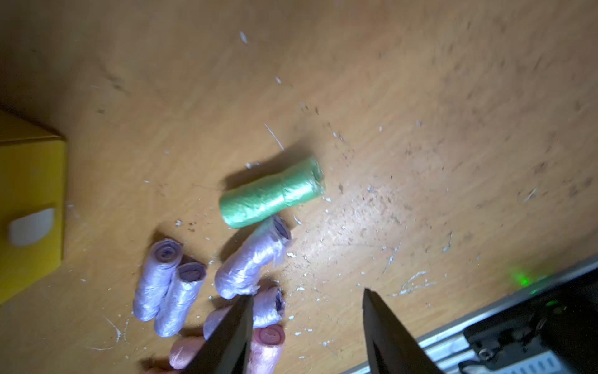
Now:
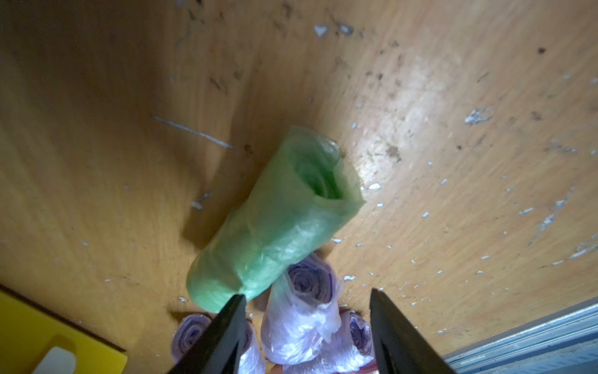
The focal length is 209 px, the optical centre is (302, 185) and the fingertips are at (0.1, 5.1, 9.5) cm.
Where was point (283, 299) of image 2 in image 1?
[265, 231]
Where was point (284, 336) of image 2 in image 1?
[248, 259]
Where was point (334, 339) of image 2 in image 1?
[262, 297]
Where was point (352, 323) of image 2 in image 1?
[276, 296]
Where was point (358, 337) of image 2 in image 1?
[278, 305]
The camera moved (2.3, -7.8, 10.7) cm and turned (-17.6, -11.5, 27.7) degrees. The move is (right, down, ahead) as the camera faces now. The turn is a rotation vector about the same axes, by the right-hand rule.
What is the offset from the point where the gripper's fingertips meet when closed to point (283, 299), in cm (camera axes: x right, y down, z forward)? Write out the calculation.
In image 1: (265, 231)
Lens distortion: small
Without the rotation = (265, 231) rotated by (17.6, 11.5, -27.7) degrees = (316, 170)
Disparity in y = 170 - 299 = -129 px
Pixels from centre = 170 - 185 = -15 px
Depth = (focal length · move down - pixels from centre · move ahead) / disparity = (209 · (-7.8) - (-15) · 10.7) / (-129) = (-1630.2 - (-160.5)) / (-129) = -1469.7 / (-129) = 11.4 cm
Right of the camera ≈ -1.1 cm
Down from the camera ≈ 5.8 cm
From the fingertips = (right, down, depth) - fingertips = (-1.1, 5.8, 11.4) - (0.1, 5.1, 9.5) = (-1.2, 0.7, 1.9) cm
Between the fingers? maybe
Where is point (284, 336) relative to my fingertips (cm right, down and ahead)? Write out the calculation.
In image 1: (248, 259)
Lens distortion: small
Without the rotation = (248, 259) rotated by (17.6, 11.5, -27.7) degrees = (314, 199)
Disparity in y = 199 - 336 = -137 px
Pixels from centre = 199 - 185 = 14 px
Depth = (focal length · move down - pixels from centre · move ahead) / disparity = (209 · (-7.8) - 14 · 10.7) / (-137) = (-1630.2 - 149.8) / (-137) = -1780 / (-137) = 13.0 cm
Right of the camera ≈ -1.1 cm
Down from the camera ≈ 8.8 cm
From the fingertips = (right, down, depth) - fingertips = (-1.1, 8.8, 13.0) - (0.1, 5.1, 9.5) = (-1.2, 3.7, 3.5) cm
Between the fingers? no
